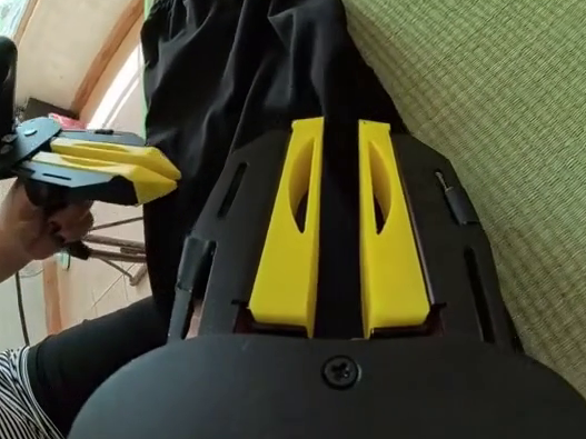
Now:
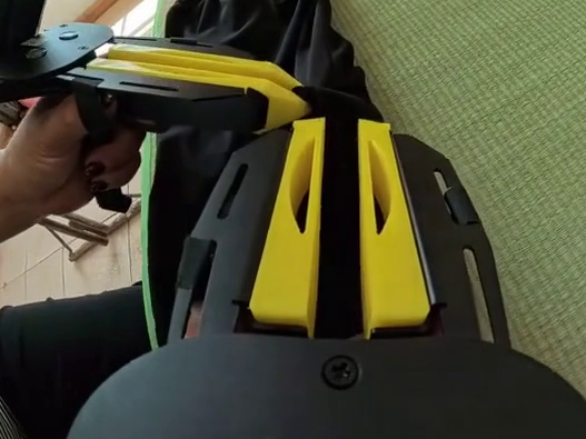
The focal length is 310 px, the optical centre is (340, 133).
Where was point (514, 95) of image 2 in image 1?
[490, 14]
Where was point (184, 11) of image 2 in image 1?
[156, 23]
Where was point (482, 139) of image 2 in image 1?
[458, 73]
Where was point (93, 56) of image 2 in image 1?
moved
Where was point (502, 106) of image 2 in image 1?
[477, 30]
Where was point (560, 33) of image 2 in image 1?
out of view
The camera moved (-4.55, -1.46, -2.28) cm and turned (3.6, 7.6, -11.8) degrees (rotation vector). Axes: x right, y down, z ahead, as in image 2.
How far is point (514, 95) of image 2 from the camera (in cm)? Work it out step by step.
Same point in image 1: (490, 14)
Lens distortion: too large to triangulate
Depth by eye ≈ 19.5 cm
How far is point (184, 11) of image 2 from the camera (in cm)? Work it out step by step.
Same point in image 1: (156, 23)
Lens distortion: too large to triangulate
Depth by eye ≈ 31.0 cm
